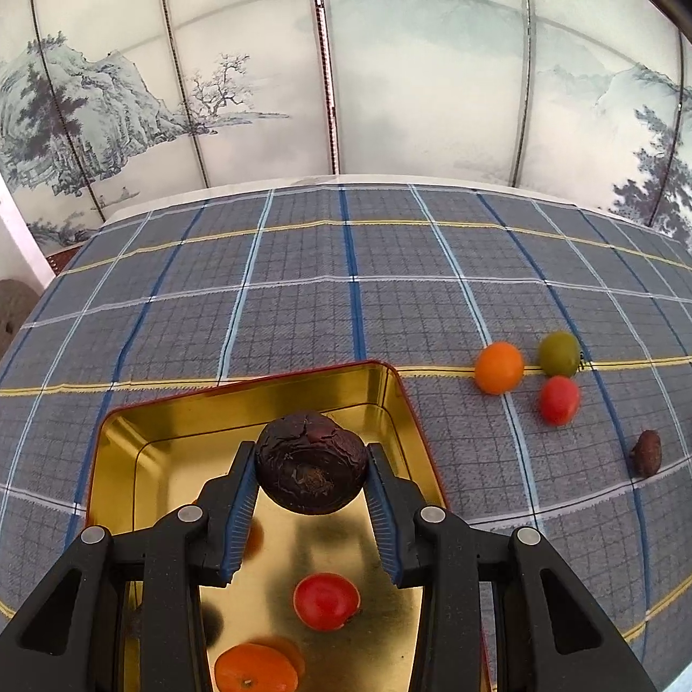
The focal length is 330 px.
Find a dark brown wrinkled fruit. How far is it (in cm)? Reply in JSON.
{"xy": [310, 462], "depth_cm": 10.1}
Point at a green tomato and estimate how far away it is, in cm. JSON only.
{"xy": [558, 354], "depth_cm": 19.4}
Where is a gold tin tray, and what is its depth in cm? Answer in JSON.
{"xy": [179, 426], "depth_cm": 19.9}
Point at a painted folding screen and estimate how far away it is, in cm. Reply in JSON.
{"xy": [254, 97], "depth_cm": 67.2}
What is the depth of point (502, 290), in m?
0.276
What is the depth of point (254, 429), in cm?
21.3
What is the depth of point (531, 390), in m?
0.209
